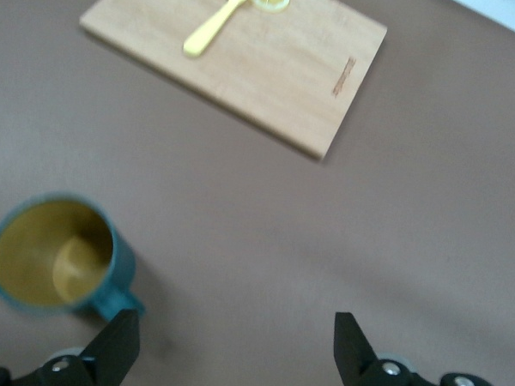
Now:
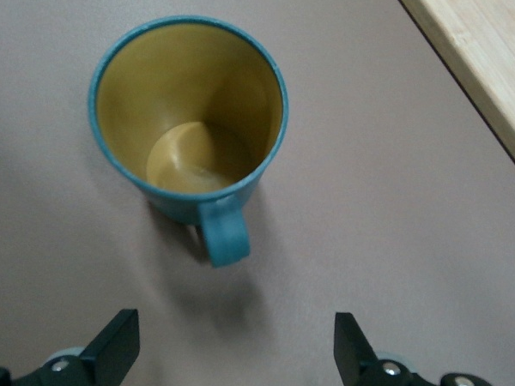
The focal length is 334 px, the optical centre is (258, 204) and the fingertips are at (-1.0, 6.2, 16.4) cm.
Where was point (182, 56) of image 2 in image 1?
[35, 221]
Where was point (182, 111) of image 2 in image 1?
[57, 241]
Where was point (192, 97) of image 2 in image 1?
[58, 230]
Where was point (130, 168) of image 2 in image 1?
[42, 300]
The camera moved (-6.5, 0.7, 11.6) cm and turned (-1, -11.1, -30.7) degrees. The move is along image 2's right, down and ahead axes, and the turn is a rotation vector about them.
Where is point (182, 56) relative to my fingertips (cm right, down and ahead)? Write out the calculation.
Match in image 1: (35, 221)
Lens distortion: small
With the camera's turn undone = (35, 221) rotated by (1, 11.1, 30.7) degrees = (137, 125)
Disparity in y = 125 - 56 = 69 px
Pixels from centre = 125 - 204 = -79 px
Depth = (focal length * move down - pixels from centre * move ahead) / disparity = (334 * 0.7 - (-79) * 11.6) / 69 = (233.8 - (-916.4)) / 69 = 1150.2 / 69 = 16.7 cm
Right of the camera = (x - centre x) * depth / focal length = (182 - 258) * 16.7 / 334 = -3.8 cm
Down from the camera = (y - centre y) * depth / focal length = (56 - 204) * 16.7 / 334 = -7.4 cm
Offset = (right, down, depth) - fingertips = (-3.8, -7.4, 16.7) - (-1.0, 6.2, 16.4) = (-2.8, -13.6, 0.3) cm
Is that point where the fingertips would close? no
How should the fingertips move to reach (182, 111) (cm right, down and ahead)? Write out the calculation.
Match in image 1: (57, 241)
Lens distortion: small
With the camera's turn undone = (57, 241) rotated by (1, 11.1, 30.7) degrees = (144, 150)
Disparity in y = 150 - 111 = 39 px
Pixels from centre = 150 - 204 = -54 px
Depth = (focal length * move down - pixels from centre * move ahead) / disparity = (334 * 0.7 - (-54) * 11.6) / 39 = (233.8 - (-626.4)) / 39 = 860.2 / 39 = 22.1 cm
Right of the camera = (x - centre x) * depth / focal length = (182 - 258) * 22.1 / 334 = -5.0 cm
Down from the camera = (y - centre y) * depth / focal length = (111 - 204) * 22.1 / 334 = -6.2 cm
Offset = (right, down, depth) - fingertips = (-5.0, -6.2, 22.1) - (-1.0, 6.2, 16.4) = (-4.0, -12.4, 5.7) cm
Is that point where the fingertips would close? no
